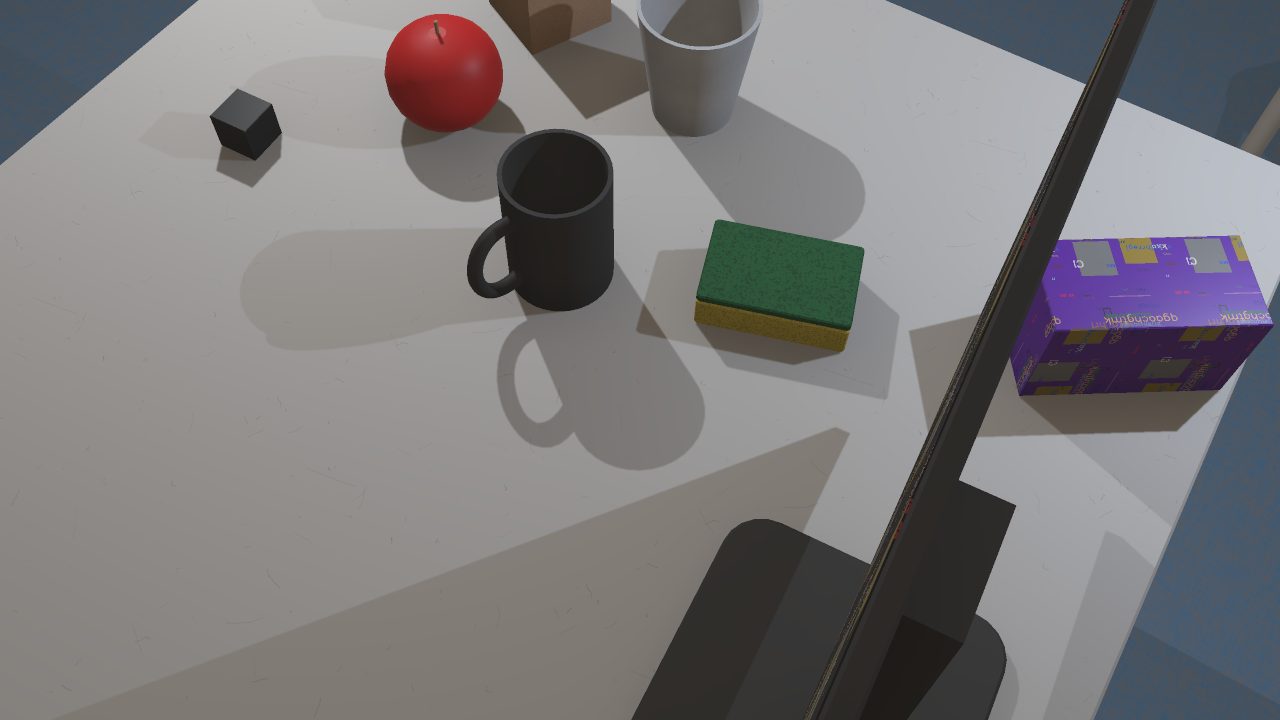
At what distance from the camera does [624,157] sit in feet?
2.826

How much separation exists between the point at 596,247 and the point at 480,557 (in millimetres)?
202

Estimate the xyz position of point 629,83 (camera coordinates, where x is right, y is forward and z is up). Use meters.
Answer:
(-0.008, 0.900, 0.206)

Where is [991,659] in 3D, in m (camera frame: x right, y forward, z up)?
(0.193, 0.662, -0.165)

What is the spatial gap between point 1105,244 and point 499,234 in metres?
0.367

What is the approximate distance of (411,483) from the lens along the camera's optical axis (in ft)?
2.374

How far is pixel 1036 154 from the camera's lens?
2.851ft

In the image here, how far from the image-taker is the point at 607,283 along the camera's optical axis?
31.34 inches

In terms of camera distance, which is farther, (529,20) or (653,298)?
(529,20)

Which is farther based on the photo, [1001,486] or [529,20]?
[529,20]

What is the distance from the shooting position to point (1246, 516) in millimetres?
1626

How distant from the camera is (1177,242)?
28.86 inches

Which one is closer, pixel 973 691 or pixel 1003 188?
pixel 973 691

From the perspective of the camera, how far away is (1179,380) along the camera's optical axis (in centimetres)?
75.3

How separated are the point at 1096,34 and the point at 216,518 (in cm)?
186.9

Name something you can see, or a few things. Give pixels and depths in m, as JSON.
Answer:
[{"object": "block", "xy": [246, 124], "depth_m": 0.832}, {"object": "box", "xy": [1140, 317], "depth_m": 0.704}]

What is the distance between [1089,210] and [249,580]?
605 mm

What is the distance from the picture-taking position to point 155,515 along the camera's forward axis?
71.0cm
